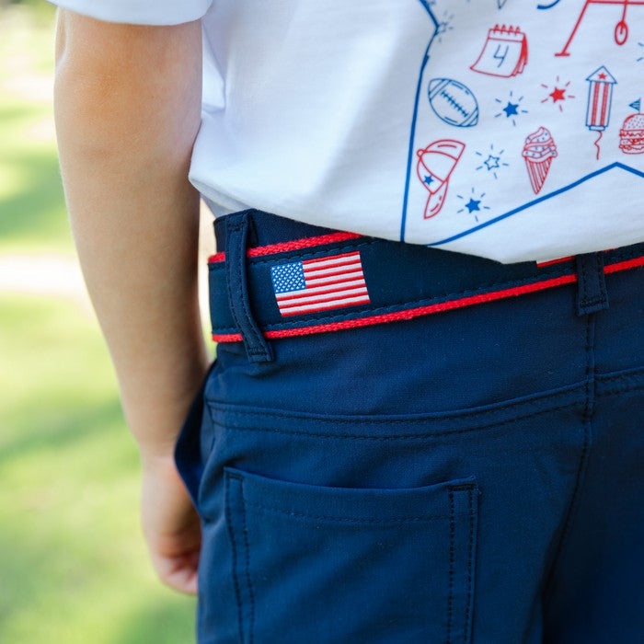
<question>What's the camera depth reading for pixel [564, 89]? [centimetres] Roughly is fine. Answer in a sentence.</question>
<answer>The camera is 46 centimeters from pixel [564, 89].</answer>
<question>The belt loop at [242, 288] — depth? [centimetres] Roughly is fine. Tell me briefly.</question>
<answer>Around 50 centimeters.</answer>
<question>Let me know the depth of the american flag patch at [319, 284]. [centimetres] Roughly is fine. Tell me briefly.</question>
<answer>49 centimeters, roughly.</answer>
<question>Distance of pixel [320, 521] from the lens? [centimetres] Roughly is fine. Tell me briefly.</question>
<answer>49 centimeters from the camera.</answer>
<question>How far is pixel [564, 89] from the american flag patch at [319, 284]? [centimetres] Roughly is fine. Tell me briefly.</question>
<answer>Straight line: 11 centimeters.</answer>
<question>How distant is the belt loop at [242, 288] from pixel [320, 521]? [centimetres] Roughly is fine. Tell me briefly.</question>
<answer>Roughly 9 centimeters in a straight line.</answer>
